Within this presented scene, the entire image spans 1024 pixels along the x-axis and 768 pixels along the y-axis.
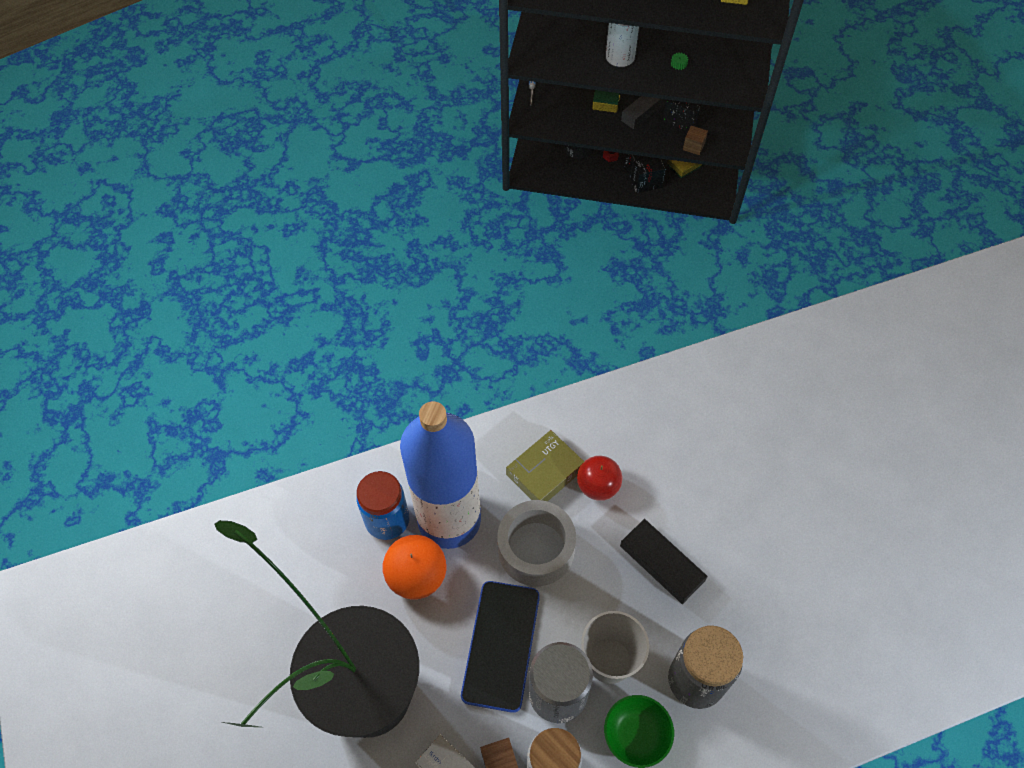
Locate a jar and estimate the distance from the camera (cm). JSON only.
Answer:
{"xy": [382, 505], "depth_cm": 126.9}

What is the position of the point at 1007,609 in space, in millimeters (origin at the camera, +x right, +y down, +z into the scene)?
(651, 296, 1301)

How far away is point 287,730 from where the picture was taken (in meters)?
1.230

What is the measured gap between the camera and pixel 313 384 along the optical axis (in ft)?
7.499

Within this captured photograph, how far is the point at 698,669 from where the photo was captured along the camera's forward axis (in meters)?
1.137

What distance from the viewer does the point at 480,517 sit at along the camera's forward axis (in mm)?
1353

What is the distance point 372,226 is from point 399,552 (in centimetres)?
140.4

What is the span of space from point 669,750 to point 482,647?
262mm

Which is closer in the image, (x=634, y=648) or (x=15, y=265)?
(x=634, y=648)

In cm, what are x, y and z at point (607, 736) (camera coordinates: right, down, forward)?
(11.6, 42.7, 120.1)

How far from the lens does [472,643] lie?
1274 millimetres

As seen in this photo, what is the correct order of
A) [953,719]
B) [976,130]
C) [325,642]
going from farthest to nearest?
[976,130] > [953,719] > [325,642]

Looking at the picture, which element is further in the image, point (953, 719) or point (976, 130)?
point (976, 130)

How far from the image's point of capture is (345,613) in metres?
1.167

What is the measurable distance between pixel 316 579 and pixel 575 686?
1.279 ft

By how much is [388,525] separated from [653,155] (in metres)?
1.384

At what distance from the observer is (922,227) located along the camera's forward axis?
250.2 cm

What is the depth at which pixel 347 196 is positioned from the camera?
2.560 meters
